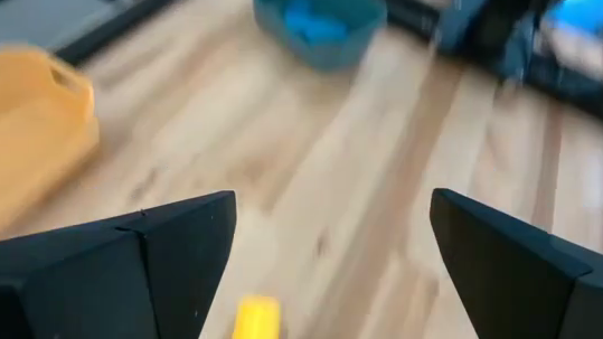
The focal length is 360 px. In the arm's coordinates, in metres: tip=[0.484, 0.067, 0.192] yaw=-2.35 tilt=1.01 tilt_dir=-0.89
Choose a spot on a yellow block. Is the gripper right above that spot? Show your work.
Yellow block: pixel (257, 320)
Spot straight below the gripper: (272, 321)
Error right in the picture ≈ -0.009 m
Error up in the picture ≈ -0.001 m
Picture right, in the arm's axes = (cos(yaw), sin(yaw)) = (cos(-2.35), sin(-2.35)) = (-0.703, -0.711)
Picture up, in the arm's axes = (-sin(yaw), cos(yaw)) = (0.711, -0.703)
Move = error right × picture right + error up × picture up = -0.009 × (-0.703, -0.711) + (-0.001) × (0.711, -0.703) = (0.006, 0.007) m
Goal = tip + move = (0.484, 0.067) + (0.006, 0.007) = (0.490, 0.074) m
Length of the move = √(0.006² + 0.007²) = 0.009 m
Lined up (within 0.02 m)? 0.009 < 0.02, so yes
